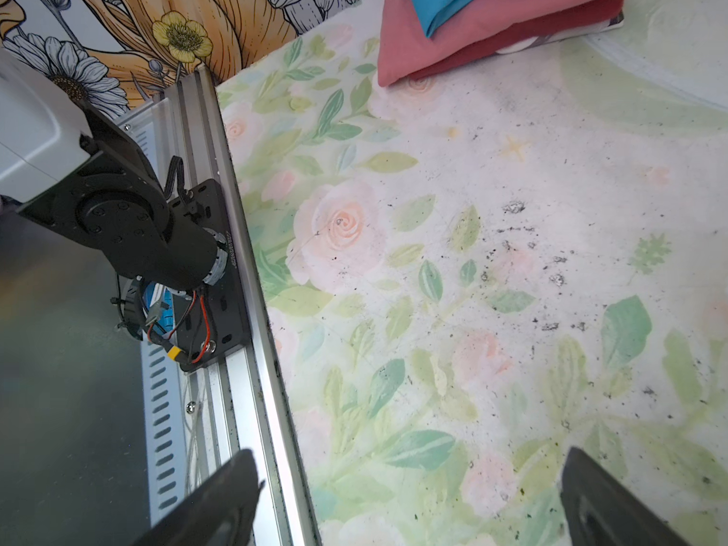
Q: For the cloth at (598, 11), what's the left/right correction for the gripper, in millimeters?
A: About 175 mm right.
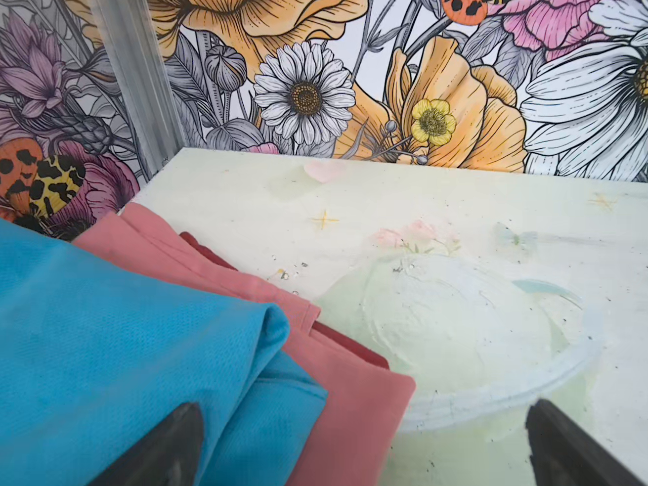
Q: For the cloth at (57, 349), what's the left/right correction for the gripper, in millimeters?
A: About 118 mm left.
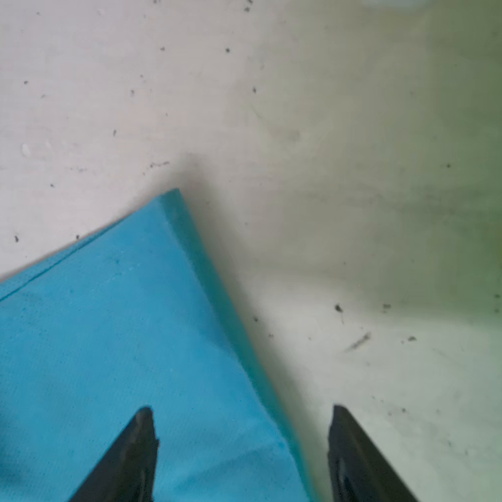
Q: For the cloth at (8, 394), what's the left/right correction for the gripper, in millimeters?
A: About 95 mm left.
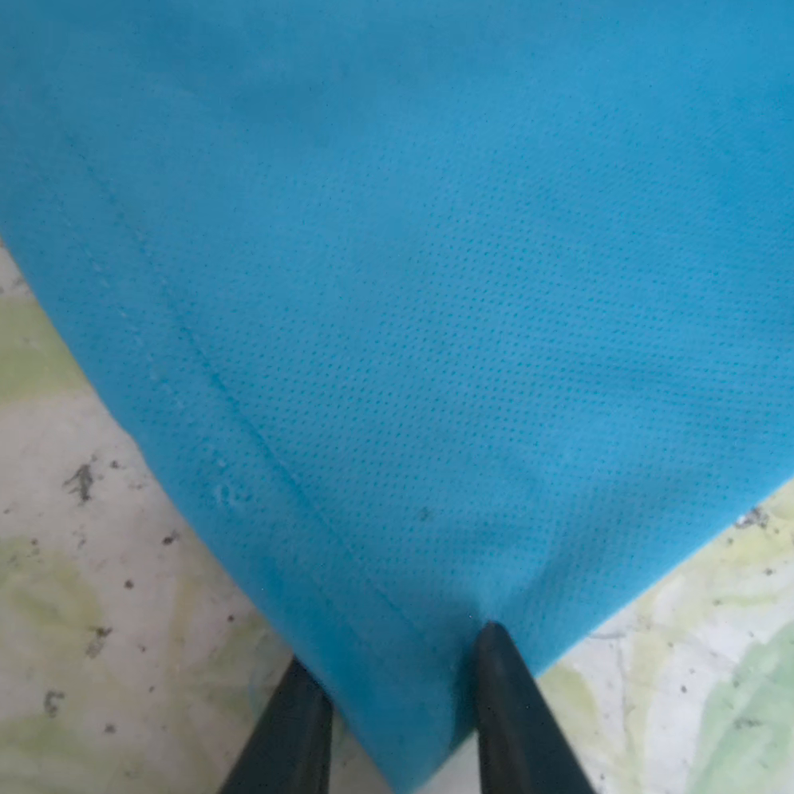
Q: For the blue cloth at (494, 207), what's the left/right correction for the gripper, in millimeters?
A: About 17 mm right.
